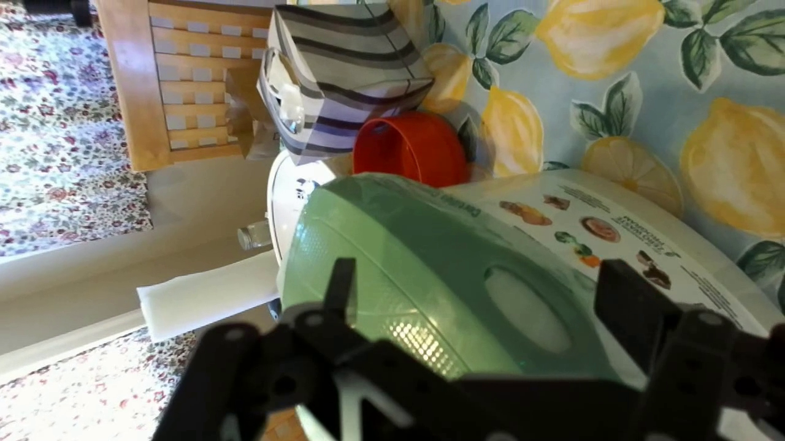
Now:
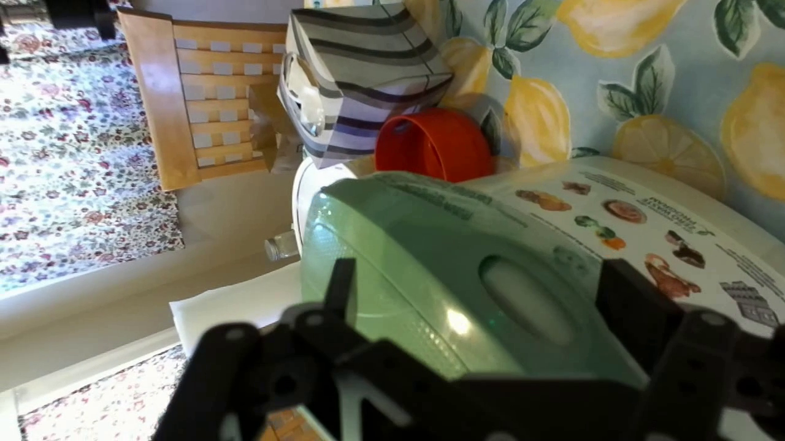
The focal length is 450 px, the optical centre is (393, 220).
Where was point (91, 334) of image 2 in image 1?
[51, 314]
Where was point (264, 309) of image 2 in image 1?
[234, 298]
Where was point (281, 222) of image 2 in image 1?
[254, 209]
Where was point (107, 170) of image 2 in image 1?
[72, 146]
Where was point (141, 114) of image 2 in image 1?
[111, 89]
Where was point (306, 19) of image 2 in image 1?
[289, 16]
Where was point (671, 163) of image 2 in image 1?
[634, 184]
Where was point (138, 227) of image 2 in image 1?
[104, 206]
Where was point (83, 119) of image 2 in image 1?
[48, 92]
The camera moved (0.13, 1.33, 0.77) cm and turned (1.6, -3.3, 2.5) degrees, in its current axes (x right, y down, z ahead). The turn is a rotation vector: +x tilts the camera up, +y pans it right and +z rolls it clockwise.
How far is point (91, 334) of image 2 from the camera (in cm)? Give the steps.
In image 1: (51, 314)
Lens distortion: small
Corrected for the turn = (51, 314) rotated by (-1.6, 3.3, -2.5) degrees = (93, 337)
Disparity in y = 337 - 334 = 3 px, too small to triangulate
Estimated depth ≈ 179.8 cm
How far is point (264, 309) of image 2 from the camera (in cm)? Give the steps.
In image 1: (234, 298)
Lens distortion: small
Corrected for the turn = (234, 298) rotated by (-1.6, 3.3, -2.5) degrees = (266, 316)
Disparity in y = 316 - 309 = 7 px, too small to triangulate
Estimated depth ≈ 83.8 cm
